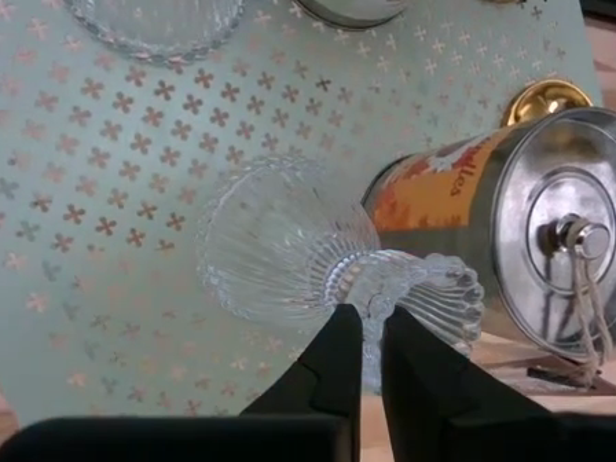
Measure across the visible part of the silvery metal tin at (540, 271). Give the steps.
Physical span ≈ 7.2 cm
Opposite edges: (497, 131), (567, 356)
Apparent span = √((567 - 497)² + (356 - 131)²) = 236 px
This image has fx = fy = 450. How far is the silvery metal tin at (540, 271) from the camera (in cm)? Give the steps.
Distance = focal length × physical span / apparent span = 450 × 7.2 / 236 = 13.7 cm
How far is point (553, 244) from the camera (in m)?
0.13
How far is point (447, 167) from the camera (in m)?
0.15
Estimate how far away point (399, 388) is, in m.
0.08
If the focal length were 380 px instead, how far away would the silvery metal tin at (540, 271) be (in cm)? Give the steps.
Distance = focal length × physical span / apparent span = 380 × 7.2 / 236 = 11.6 cm
